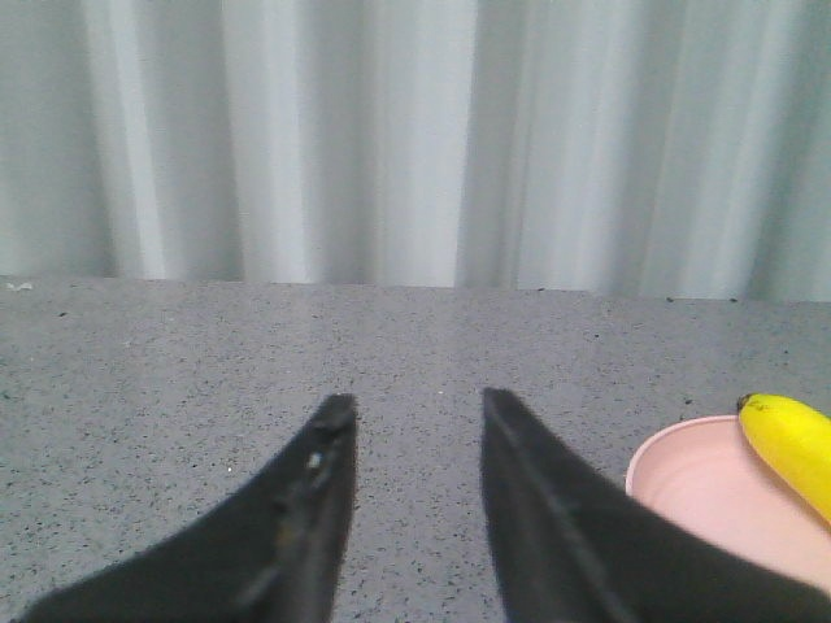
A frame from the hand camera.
Q: lateral offset of the plate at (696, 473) from the end effector's fingertips. I need it in millimeters. Write numbers in words.
Answer: right: one hundred seventy-two millimetres
Please find the distance between the banana and the gripper's fingertips. I need it in millimeters. Write numbers in words.
Answer: three hundred twenty-four millimetres
With 400 millimetres more along my pointing direction, would I still be short of the plate?
Answer: no
